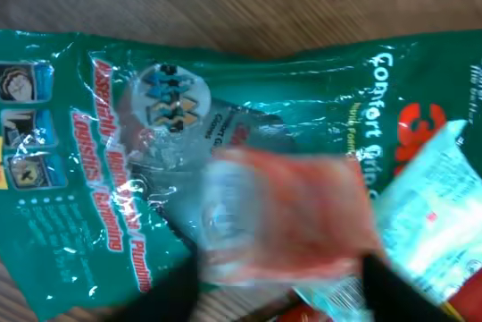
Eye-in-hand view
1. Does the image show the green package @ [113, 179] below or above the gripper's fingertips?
In the image, the green package @ [113, 179] is above the gripper's fingertips.
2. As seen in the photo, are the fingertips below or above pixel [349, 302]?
In the photo, the fingertips are above pixel [349, 302].
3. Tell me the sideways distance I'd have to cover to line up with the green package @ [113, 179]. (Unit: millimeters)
Probably 74 mm to the left.
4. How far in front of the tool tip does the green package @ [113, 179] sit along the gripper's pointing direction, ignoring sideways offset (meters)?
0.039 m along the approach axis.
